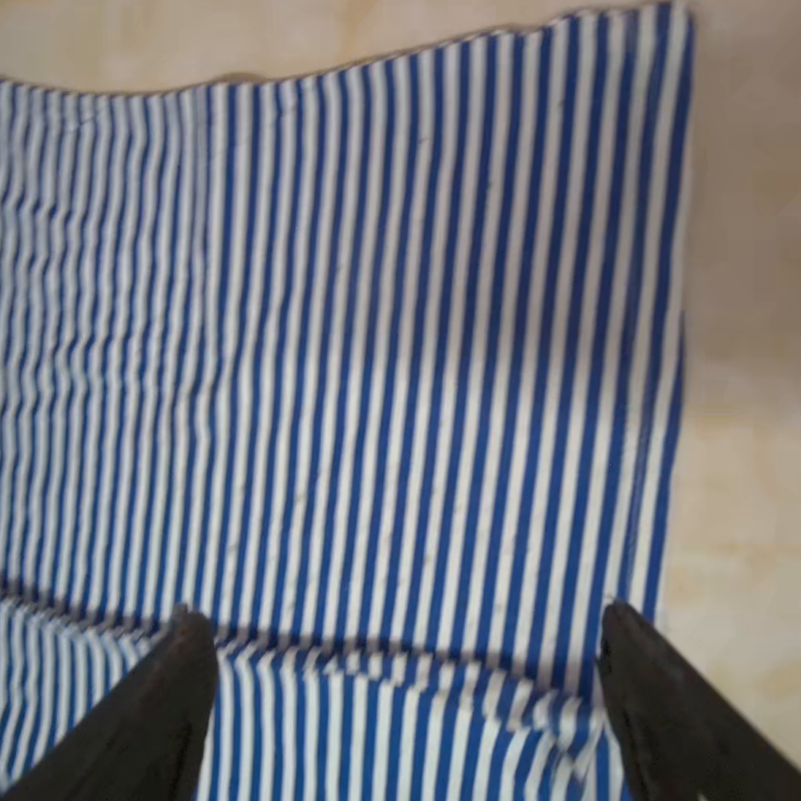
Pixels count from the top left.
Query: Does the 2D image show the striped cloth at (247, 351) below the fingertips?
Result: nope
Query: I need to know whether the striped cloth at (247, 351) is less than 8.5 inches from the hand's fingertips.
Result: yep
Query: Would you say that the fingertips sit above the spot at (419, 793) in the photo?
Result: yep
